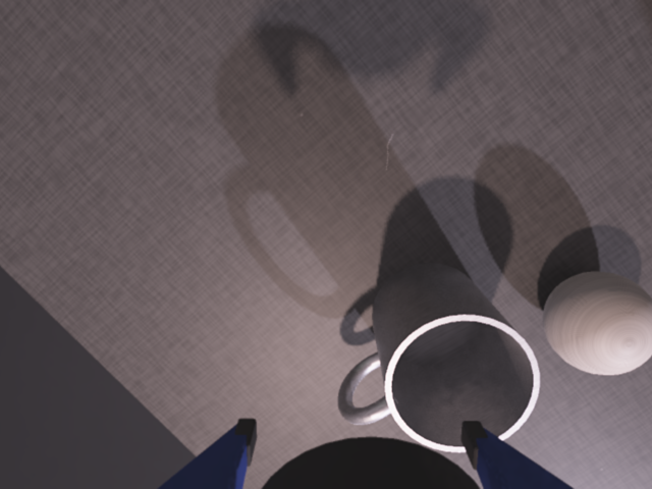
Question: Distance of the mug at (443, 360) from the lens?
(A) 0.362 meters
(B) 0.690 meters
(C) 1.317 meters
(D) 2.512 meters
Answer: (A) 0.362 meters

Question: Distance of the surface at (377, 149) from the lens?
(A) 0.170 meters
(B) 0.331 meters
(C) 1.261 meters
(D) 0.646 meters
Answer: (B) 0.331 meters

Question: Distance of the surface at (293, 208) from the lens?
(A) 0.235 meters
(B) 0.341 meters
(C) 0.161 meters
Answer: (B) 0.341 meters

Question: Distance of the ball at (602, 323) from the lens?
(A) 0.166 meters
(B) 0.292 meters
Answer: (B) 0.292 meters

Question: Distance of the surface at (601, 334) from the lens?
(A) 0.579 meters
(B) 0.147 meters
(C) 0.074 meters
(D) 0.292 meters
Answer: (D) 0.292 meters

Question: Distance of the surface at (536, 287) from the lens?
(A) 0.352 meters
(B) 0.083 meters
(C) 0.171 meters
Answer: (A) 0.352 meters

